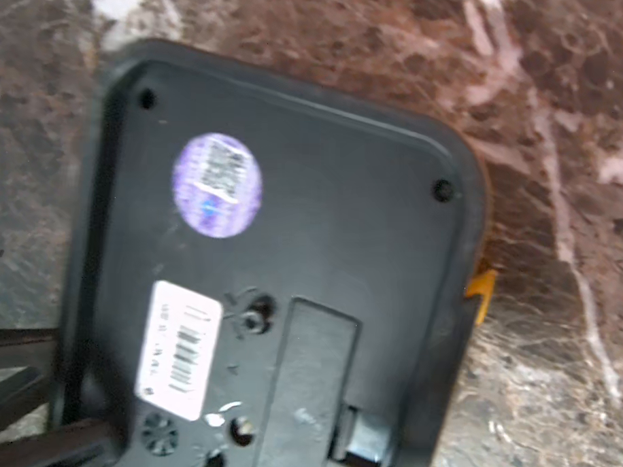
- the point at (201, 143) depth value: 11.8 cm
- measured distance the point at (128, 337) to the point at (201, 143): 5.3 cm
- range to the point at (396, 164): 10.1 cm
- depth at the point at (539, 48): 12.0 cm
